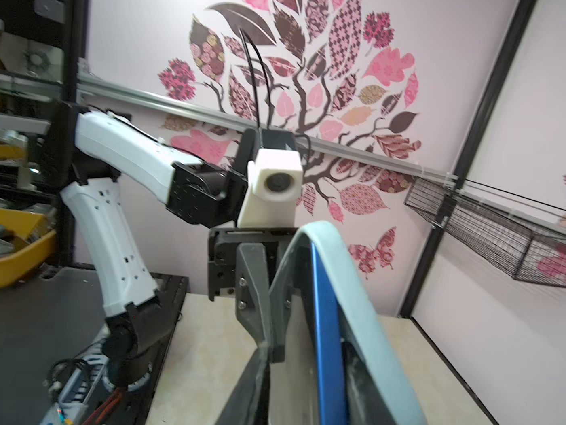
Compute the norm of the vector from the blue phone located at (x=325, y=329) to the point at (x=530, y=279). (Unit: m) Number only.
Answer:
0.602
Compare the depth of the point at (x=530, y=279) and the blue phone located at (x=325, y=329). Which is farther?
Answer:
point at (x=530, y=279)
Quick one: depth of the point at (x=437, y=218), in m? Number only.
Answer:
0.830
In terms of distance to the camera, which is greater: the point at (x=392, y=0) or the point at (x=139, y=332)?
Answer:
point at (x=392, y=0)
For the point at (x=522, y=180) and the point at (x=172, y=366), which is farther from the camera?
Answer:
point at (x=522, y=180)
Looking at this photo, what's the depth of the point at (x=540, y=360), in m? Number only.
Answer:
0.552
